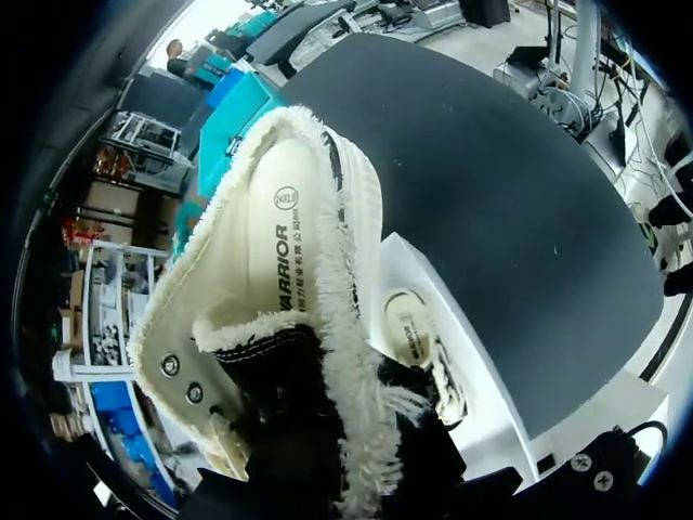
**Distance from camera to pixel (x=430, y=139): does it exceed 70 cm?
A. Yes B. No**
B

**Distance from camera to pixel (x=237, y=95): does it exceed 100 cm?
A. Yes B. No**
B

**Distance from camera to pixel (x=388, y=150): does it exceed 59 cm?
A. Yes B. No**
B

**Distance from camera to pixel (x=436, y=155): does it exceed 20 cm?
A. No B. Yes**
B

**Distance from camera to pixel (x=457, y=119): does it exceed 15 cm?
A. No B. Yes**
B

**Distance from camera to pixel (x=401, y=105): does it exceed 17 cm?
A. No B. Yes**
B

